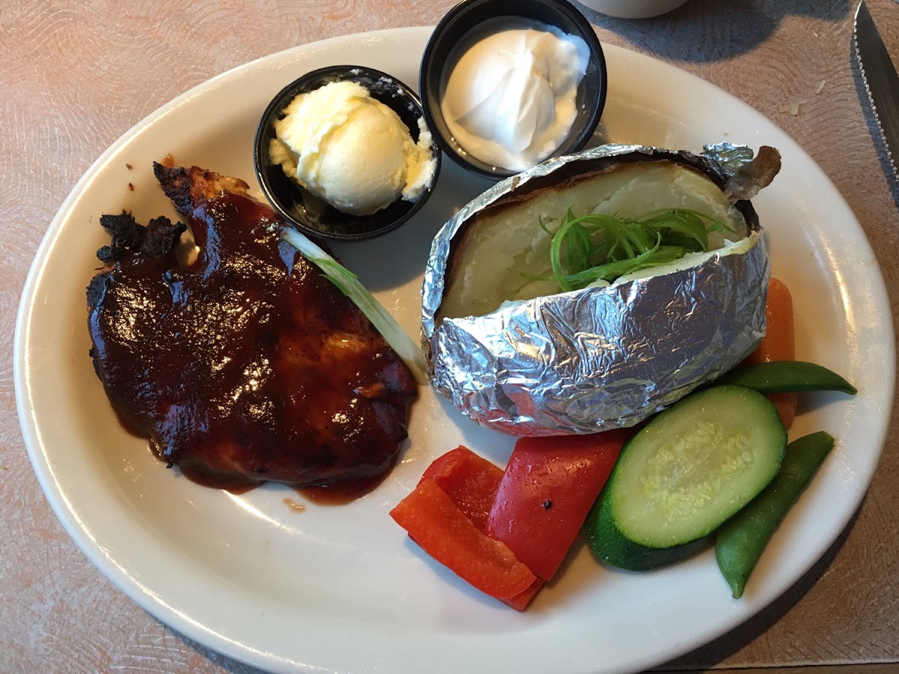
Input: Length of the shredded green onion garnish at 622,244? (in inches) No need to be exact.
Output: around 3 inches
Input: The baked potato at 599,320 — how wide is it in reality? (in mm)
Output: My estimate is 85 millimeters.
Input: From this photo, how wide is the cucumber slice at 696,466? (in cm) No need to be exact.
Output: 4 centimeters
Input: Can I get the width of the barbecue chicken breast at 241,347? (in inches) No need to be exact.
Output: 3 inches
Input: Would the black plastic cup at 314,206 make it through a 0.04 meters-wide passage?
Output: No
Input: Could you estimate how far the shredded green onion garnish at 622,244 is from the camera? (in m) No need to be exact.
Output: Maybe 0.25 meters.
